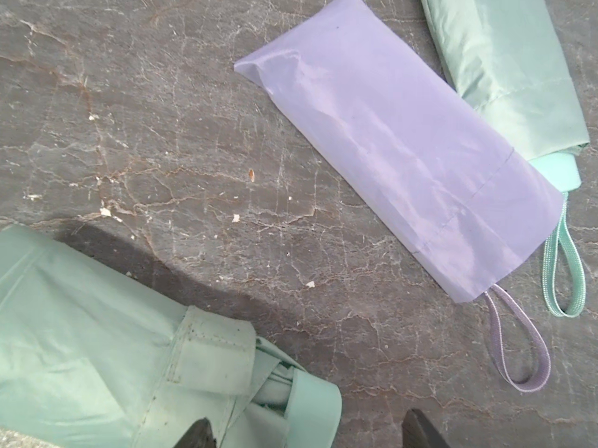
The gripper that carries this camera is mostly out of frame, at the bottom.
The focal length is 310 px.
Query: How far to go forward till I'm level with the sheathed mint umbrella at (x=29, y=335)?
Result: 2.1 cm
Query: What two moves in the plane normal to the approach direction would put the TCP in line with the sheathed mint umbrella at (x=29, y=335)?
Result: left 9.3 cm and up 2.2 cm
